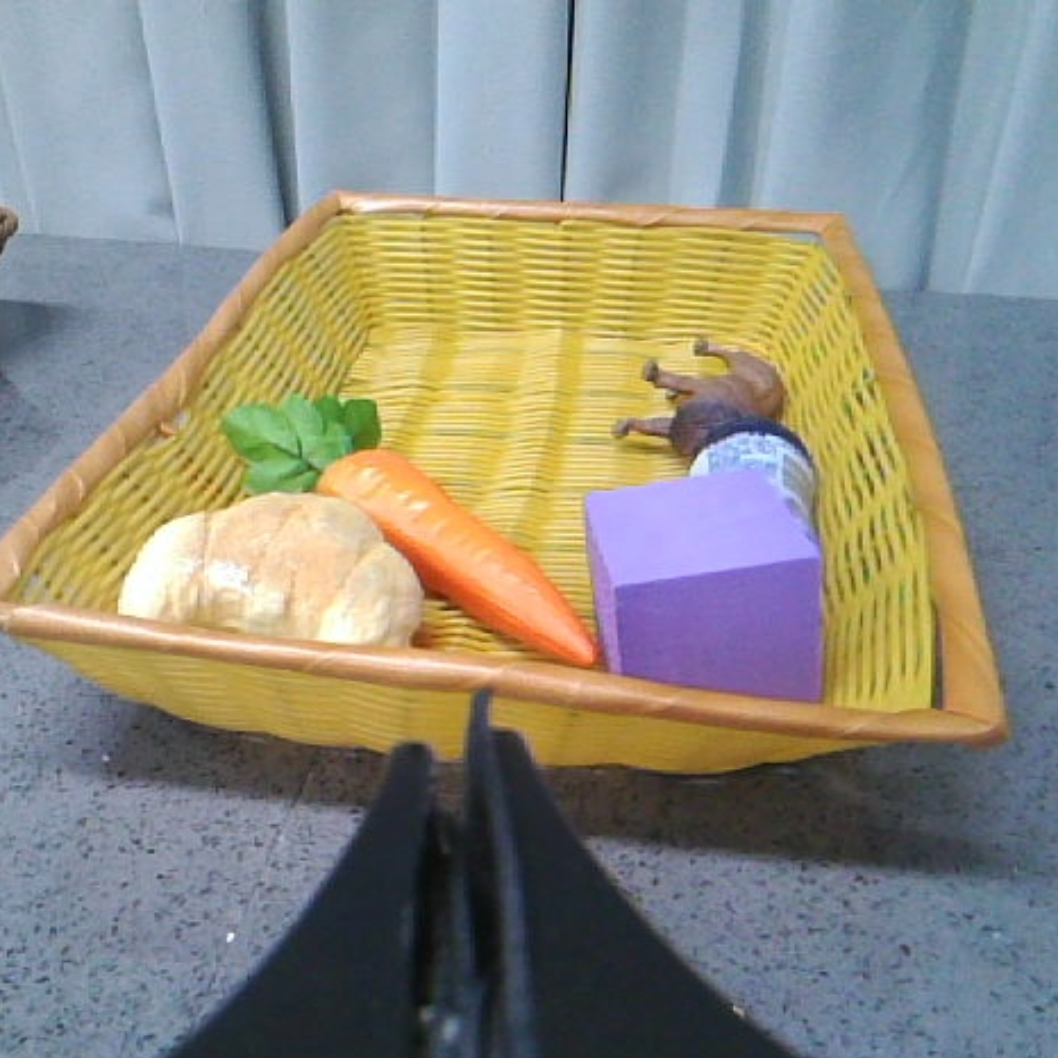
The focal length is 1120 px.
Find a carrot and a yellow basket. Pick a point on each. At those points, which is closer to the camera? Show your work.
Carrot: pixel (305, 443), depth ≈ 45.3 cm
Yellow basket: pixel (498, 323), depth ≈ 63.1 cm
Comparison: 45.3 < 63.1
Closer to the camera: carrot
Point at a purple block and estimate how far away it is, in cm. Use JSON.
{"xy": [704, 561], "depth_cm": 32.8}
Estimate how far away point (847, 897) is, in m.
0.316
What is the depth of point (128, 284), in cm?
74.0
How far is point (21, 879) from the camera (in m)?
0.322
